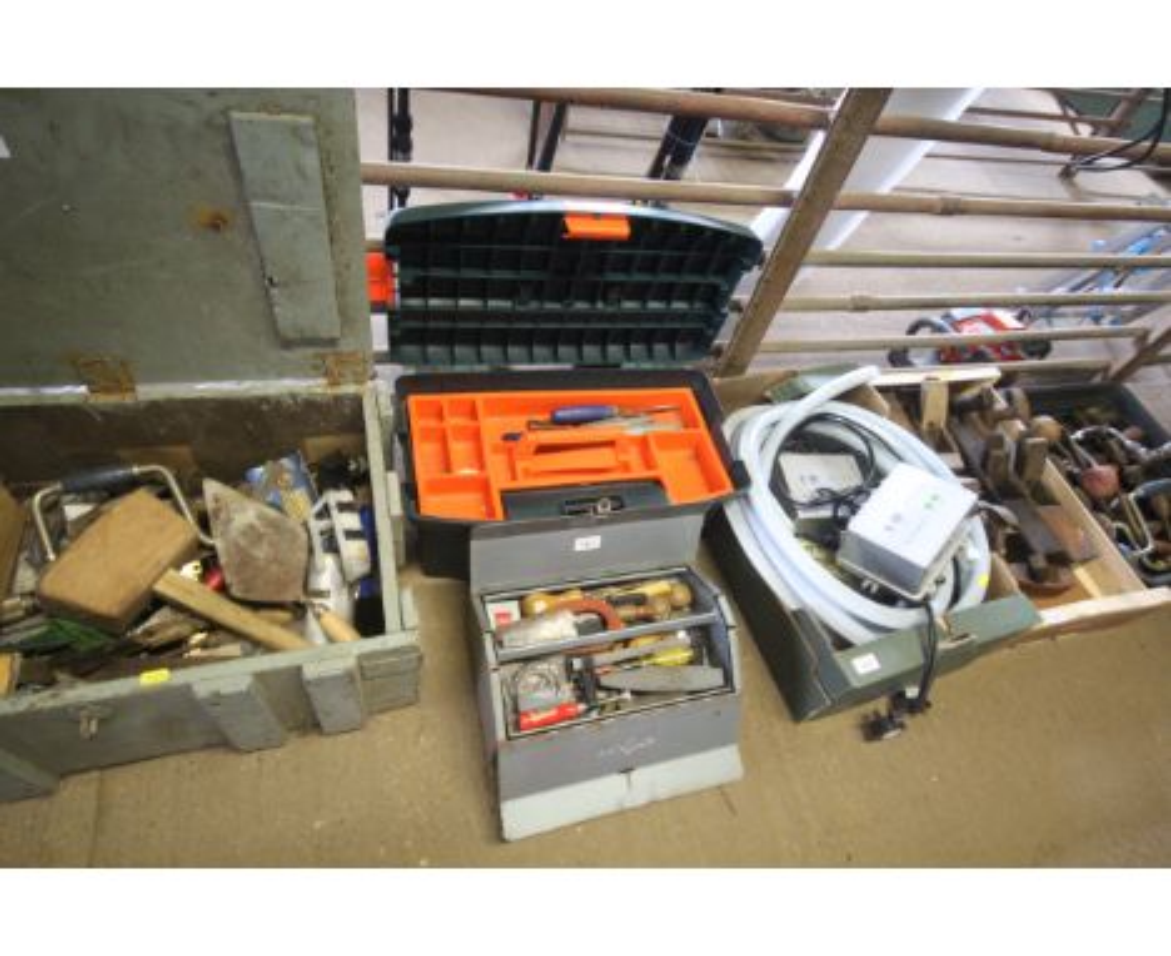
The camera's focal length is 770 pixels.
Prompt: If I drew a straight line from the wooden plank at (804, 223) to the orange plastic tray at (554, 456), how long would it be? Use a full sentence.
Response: The real-world distance between the wooden plank at (804, 223) and the orange plastic tray at (554, 456) is approximately 0.527m.

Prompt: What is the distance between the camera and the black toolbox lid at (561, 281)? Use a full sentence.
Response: The camera sees the black toolbox lid at (561, 281) at a depth of 1.140m.

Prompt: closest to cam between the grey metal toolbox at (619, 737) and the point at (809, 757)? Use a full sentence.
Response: Looking at the grey metal toolbox at (619, 737) and the point at (809, 757), the camera sits closer to the grey metal toolbox at (619, 737).

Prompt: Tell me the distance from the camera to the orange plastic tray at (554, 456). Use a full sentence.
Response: In camera coordinates, the orange plastic tray at (554, 456) has a depth of 1.159m.

